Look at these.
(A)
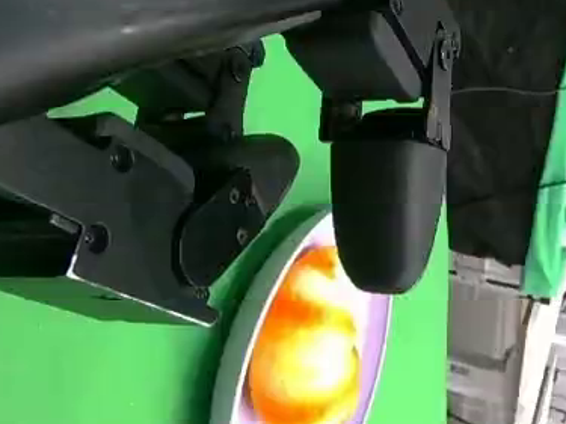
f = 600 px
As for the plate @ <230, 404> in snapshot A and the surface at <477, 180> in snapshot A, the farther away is the surface at <477, 180> in snapshot A.
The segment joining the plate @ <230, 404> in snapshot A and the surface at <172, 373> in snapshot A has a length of three centimetres.
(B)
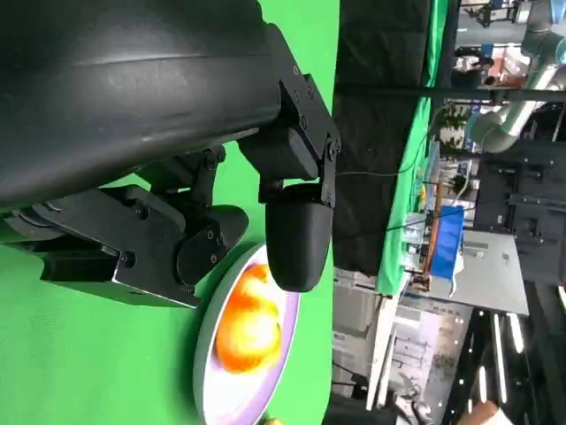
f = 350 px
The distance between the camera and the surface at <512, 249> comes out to one hundred sixty-two centimetres.
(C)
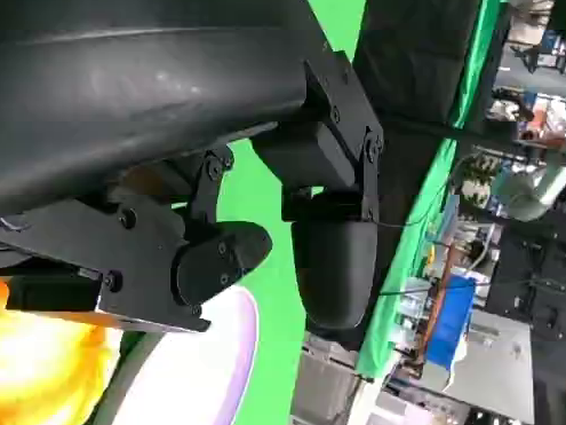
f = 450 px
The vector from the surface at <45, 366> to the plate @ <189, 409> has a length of twenty-four centimetres.
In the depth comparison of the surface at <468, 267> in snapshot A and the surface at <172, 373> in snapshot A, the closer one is the surface at <172, 373> in snapshot A.
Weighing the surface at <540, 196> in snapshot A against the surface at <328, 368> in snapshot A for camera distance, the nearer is the surface at <328, 368> in snapshot A.
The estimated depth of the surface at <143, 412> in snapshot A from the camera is twenty-six centimetres.
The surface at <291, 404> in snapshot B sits fifty-six centimetres from the camera.
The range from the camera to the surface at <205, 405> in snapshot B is twenty-seven centimetres.
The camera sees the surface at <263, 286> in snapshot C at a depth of forty-seven centimetres.
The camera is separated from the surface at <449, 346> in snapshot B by five hundred ninety-seven centimetres.
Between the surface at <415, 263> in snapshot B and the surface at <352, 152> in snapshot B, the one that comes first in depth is the surface at <352, 152> in snapshot B.
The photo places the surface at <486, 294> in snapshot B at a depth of one hundred forty centimetres.
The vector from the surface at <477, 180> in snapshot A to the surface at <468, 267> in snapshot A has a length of twenty-four centimetres.
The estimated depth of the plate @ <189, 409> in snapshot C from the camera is thirty-eight centimetres.
